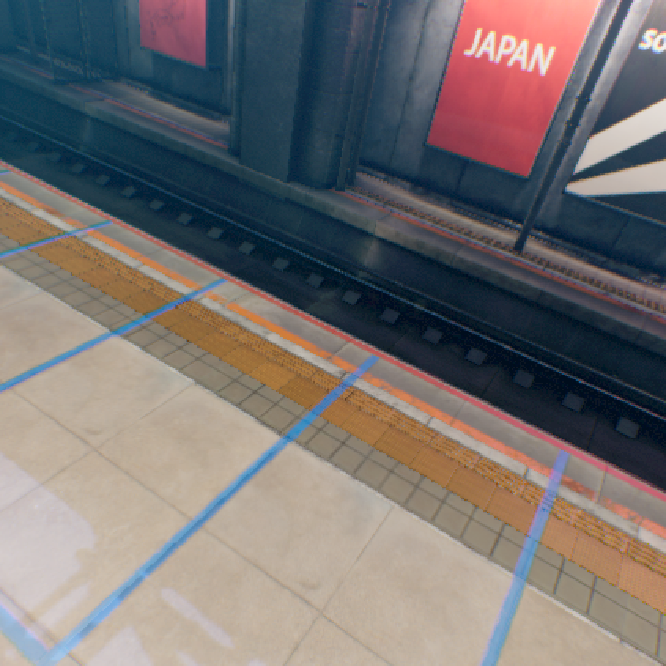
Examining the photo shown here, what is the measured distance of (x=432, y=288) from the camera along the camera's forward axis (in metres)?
11.9

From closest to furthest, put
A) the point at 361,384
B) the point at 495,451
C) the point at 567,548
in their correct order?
the point at 567,548 < the point at 495,451 < the point at 361,384

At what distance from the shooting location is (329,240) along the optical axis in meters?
12.9

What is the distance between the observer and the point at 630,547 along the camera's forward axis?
5.56 meters

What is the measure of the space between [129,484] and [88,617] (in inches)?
55.5

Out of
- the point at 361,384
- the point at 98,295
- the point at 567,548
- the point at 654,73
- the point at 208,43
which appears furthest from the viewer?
the point at 208,43

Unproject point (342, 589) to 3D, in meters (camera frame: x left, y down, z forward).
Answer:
(-0.09, 2.46, 4.52)

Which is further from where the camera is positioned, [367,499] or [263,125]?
[263,125]

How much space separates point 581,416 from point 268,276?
7.18m

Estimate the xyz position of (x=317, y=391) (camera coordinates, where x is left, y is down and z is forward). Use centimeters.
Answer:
(22, 84, 686)

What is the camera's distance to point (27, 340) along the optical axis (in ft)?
21.8

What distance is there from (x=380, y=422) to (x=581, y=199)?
26.8ft

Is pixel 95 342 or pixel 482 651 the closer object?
pixel 482 651

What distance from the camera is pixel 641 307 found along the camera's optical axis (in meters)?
10.8

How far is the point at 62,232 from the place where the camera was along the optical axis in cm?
921

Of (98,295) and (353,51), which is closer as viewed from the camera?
(98,295)

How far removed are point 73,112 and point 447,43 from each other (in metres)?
11.3

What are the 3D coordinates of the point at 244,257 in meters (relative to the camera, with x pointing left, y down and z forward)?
(2.12, -1.71, 12.31)

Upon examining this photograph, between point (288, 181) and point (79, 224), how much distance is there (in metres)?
5.40

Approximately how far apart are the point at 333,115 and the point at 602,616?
36.7 feet

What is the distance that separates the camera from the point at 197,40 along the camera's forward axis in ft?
50.5

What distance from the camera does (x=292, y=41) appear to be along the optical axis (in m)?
11.7

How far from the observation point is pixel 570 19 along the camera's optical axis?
10691mm
